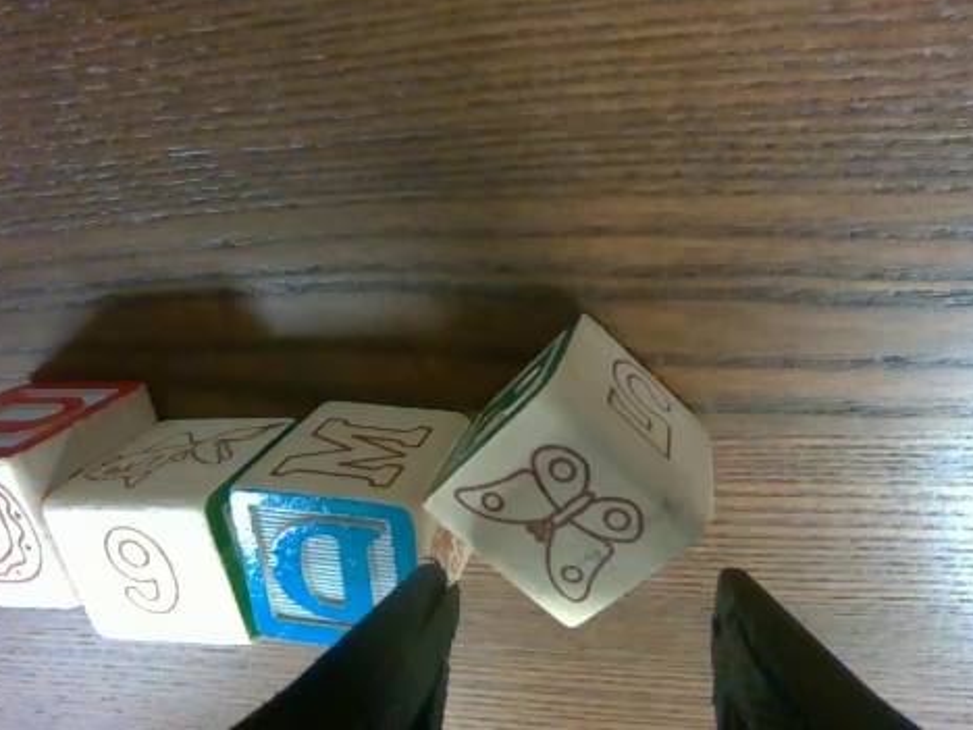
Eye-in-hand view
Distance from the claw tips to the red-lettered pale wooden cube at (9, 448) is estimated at 4 in.
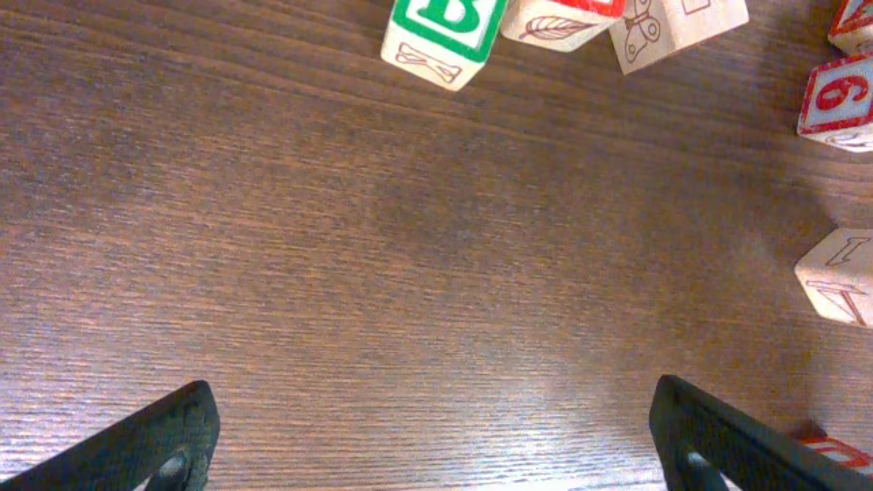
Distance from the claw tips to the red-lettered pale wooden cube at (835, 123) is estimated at 8 in.
